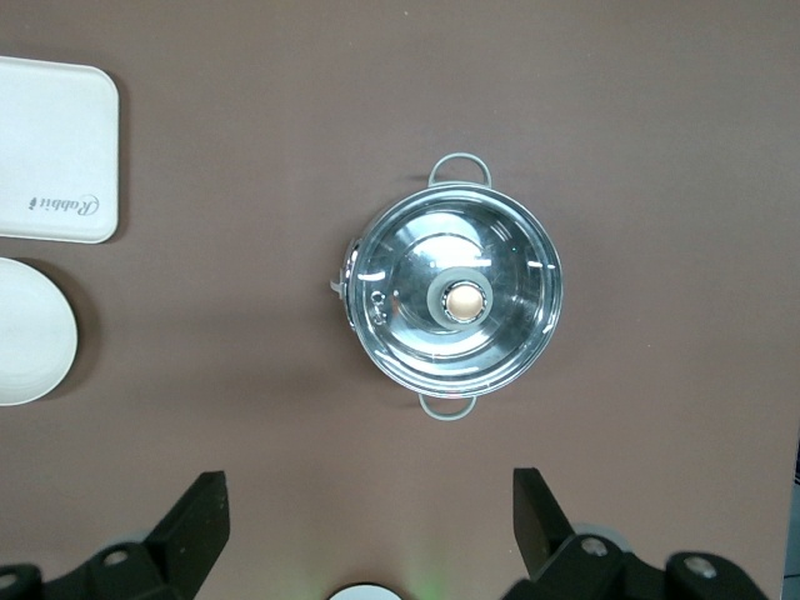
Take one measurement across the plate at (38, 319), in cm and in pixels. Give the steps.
Real size ≈ 16.7 cm
Opposite edges: (38, 273), (38, 398)
Size in pixels = 398 - 273 = 125 px
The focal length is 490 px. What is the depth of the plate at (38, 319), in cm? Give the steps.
Distance from the camera = focal length · real size / size in pixels = 490 · 16.7 / 125 = 65.5 cm
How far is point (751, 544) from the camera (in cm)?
75.4
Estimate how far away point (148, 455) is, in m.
0.682
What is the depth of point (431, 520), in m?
0.718
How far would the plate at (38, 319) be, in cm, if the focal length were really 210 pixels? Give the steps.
Distance from the camera = focal length · real size / size in pixels = 210 · 16.7 / 125 = 28.1 cm
